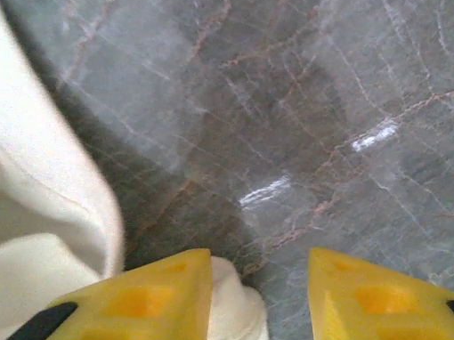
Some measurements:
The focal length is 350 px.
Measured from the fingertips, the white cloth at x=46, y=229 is 7.0 cm away.
